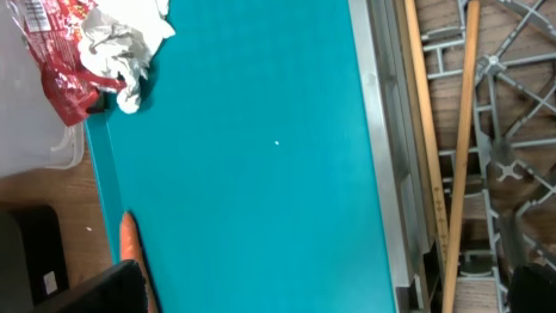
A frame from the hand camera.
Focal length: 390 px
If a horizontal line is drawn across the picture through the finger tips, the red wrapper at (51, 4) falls above it.
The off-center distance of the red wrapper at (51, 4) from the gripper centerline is 254 mm to the left.
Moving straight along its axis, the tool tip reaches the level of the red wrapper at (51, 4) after 295 mm.
